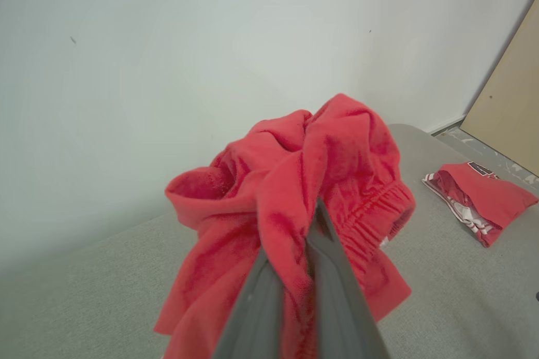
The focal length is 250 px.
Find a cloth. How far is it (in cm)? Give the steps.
Location: (486, 200)
Opposite edges: (455, 164), (510, 222)
Size in pixels = √((510 − 455)² + (222 − 164)²) = 80 px
True size ≈ 14.9 cm
Distance from the camera = focal length × true size / size in pixels = 250 × 14.9 / 80 = 46.6 cm
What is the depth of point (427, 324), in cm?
34.6
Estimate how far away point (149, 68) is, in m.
0.383
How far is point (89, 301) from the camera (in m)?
0.340
